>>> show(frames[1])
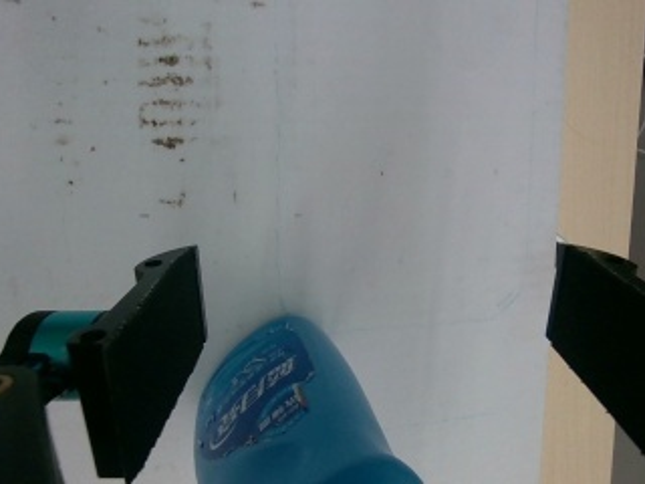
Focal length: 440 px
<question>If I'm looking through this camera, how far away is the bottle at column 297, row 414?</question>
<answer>about 6.4 inches</answer>
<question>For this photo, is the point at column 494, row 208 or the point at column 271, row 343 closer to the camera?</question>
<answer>the point at column 271, row 343</answer>
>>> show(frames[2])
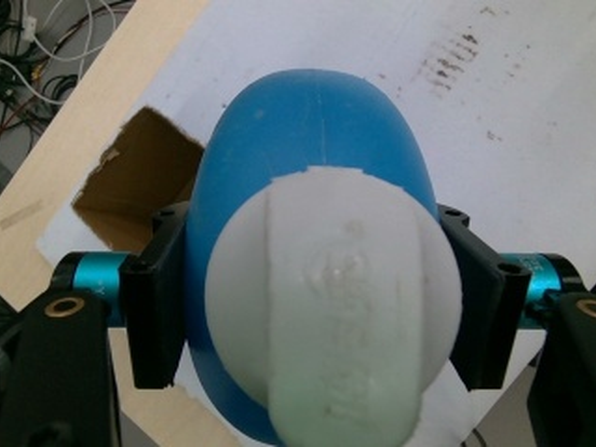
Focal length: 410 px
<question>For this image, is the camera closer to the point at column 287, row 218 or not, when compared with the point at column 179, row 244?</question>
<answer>yes</answer>
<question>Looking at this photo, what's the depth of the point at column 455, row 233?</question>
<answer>about 3.8 inches</answer>
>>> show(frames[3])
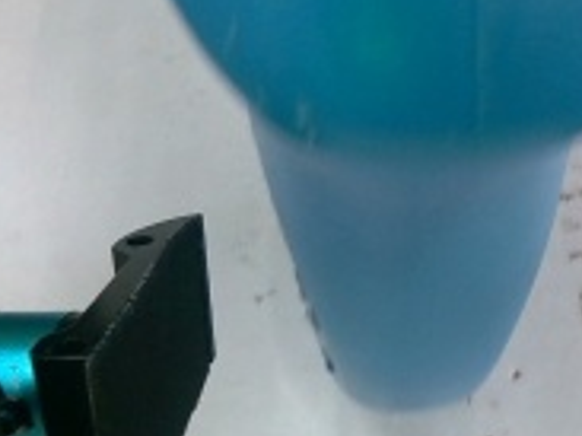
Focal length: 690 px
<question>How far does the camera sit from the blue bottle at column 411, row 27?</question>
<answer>about 2.1 inches</answer>
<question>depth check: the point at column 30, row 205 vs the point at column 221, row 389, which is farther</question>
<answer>the point at column 30, row 205</answer>
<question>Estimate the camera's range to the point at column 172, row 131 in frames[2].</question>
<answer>about 13.7 inches</answer>
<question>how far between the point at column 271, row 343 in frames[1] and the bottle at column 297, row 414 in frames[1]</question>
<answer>about 2.9 inches</answer>
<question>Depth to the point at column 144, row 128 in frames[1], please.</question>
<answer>about 9.6 inches</answer>
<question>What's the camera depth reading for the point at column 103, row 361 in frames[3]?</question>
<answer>about 2.7 inches</answer>
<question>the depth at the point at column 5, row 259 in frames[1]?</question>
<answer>about 9.3 inches</answer>
